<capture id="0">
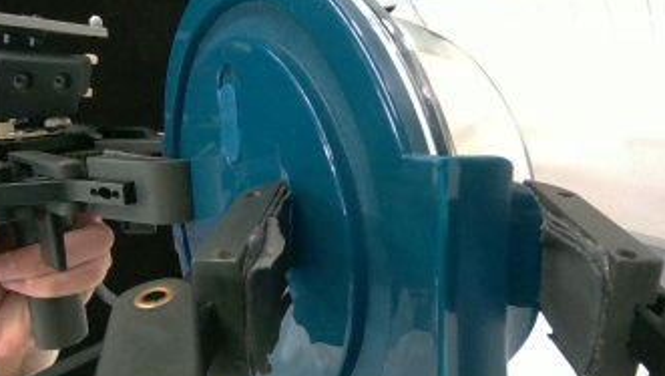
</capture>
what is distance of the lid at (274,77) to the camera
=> 104 millimeters.
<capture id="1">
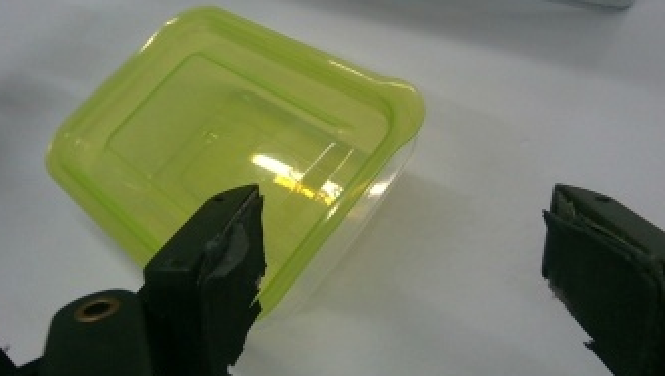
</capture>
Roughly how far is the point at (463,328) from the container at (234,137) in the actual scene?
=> 123 millimeters.
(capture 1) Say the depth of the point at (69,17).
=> 363 millimeters.
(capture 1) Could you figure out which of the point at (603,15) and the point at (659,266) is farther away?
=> The point at (603,15).
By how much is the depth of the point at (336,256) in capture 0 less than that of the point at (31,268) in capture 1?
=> 161 millimeters.
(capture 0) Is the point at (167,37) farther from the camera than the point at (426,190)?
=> Yes.
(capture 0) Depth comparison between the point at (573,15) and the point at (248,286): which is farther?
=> The point at (573,15).
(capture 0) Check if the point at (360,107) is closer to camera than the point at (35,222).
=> Yes.
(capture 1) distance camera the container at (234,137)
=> 190 millimeters.
